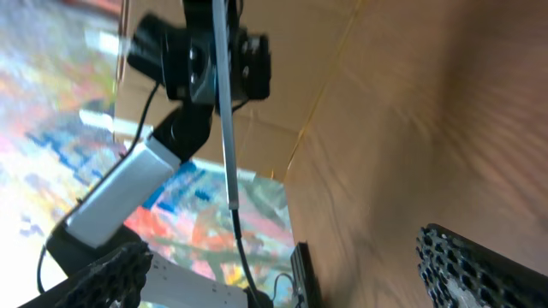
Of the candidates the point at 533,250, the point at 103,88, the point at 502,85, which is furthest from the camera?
the point at 103,88

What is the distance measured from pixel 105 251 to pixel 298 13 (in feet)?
2.297

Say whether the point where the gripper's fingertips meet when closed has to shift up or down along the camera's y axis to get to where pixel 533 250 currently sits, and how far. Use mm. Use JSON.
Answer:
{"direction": "down", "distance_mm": 50}

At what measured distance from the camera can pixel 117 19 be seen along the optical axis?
2.448ft

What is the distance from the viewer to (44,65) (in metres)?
0.797

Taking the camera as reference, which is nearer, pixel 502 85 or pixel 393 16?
pixel 502 85

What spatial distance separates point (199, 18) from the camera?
0.242 metres

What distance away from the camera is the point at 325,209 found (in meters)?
0.631

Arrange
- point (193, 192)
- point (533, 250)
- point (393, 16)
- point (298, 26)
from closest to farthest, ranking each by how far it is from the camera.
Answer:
point (533, 250), point (393, 16), point (298, 26), point (193, 192)

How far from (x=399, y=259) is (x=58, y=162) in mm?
1090

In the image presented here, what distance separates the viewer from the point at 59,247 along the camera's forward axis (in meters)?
0.350

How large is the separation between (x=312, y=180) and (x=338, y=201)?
16.5 centimetres

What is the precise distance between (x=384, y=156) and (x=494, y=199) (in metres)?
0.199

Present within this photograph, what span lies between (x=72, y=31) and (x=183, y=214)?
691mm

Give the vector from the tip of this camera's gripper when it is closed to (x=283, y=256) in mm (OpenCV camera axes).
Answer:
(55, 423, 1129)

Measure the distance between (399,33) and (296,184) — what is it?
493mm

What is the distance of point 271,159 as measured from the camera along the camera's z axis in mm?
978

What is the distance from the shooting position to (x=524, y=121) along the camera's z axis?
27.3cm

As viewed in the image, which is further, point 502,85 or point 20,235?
point 20,235

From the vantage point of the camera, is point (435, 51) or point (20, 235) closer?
point (435, 51)

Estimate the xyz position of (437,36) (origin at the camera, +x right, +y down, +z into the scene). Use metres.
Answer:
(0.254, -0.178, 0.423)

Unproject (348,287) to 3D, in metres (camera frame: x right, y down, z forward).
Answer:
(0.133, 0.232, 0.474)

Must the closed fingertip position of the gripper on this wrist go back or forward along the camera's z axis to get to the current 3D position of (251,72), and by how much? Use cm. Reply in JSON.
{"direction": "forward", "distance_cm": 17.5}

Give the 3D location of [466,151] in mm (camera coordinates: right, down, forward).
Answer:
(230, -2, 326)

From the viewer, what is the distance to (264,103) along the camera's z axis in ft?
2.860

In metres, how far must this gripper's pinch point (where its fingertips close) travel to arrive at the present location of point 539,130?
0.305

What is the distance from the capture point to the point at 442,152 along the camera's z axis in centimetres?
35.9
